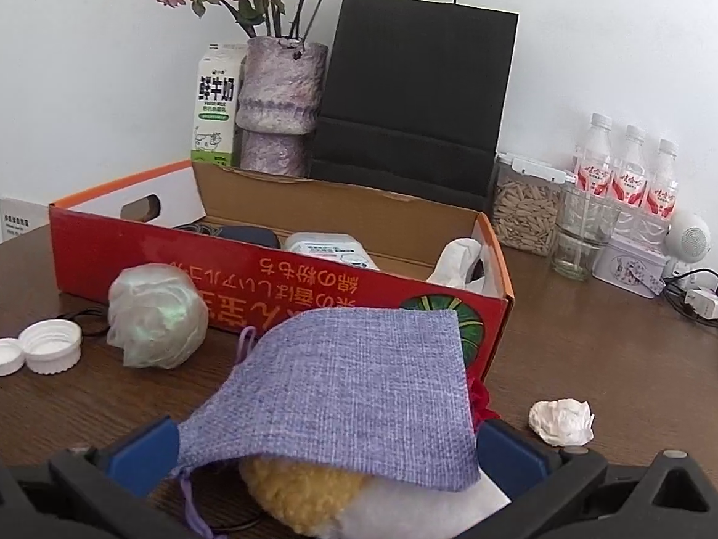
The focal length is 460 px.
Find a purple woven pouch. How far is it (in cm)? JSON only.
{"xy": [364, 390], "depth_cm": 16.8}
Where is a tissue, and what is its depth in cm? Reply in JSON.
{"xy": [562, 421], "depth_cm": 23.9}
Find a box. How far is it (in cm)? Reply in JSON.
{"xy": [220, 70], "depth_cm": 64.9}
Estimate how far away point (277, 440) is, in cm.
14.4
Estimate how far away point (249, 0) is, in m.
0.591
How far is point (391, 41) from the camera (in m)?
0.553
